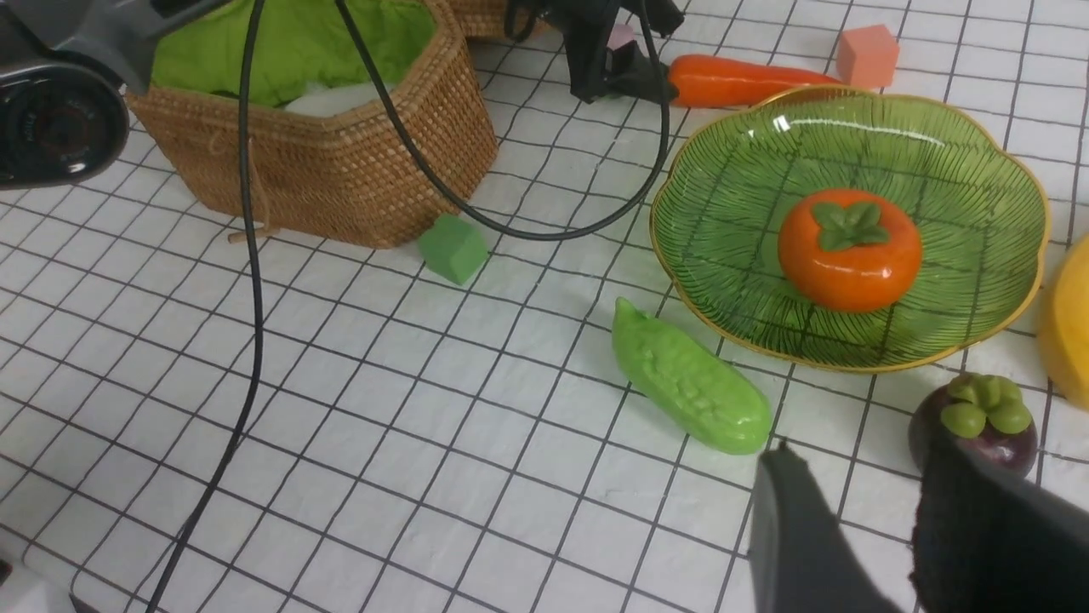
(1) Which sits closer to the camera, the basket seen at column 342, row 188 or the mangosteen, in this frame?
Solution: the mangosteen
(2) Looking at the round orange persimmon, how wide is it?
Solution: 3.4 inches
